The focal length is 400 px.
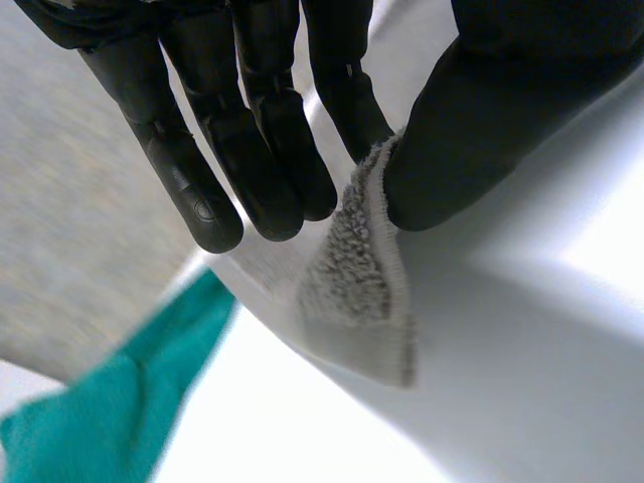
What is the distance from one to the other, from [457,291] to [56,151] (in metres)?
0.562

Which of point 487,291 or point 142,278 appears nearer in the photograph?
point 487,291

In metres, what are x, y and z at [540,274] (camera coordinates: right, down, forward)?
(0.089, 0.012, 0.161)

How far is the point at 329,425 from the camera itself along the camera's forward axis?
0.197m

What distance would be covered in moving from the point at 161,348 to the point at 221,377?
107mm

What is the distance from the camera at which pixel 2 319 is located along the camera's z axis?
21.14 inches

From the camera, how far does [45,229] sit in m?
0.538

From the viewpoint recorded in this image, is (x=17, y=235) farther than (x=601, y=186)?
Yes

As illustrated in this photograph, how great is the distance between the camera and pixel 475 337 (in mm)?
165

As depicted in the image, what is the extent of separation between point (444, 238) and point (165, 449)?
257 millimetres

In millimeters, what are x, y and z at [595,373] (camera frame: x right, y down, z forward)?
(91, 43, 131)

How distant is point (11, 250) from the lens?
0.526 metres

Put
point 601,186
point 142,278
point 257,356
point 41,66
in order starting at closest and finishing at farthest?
1. point 601,186
2. point 257,356
3. point 41,66
4. point 142,278

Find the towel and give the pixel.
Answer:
(356,291)

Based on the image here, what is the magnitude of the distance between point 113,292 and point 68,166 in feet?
0.621

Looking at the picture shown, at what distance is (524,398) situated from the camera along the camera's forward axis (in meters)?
0.141

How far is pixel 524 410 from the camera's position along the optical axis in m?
0.139

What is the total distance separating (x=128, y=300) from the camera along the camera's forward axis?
0.601m
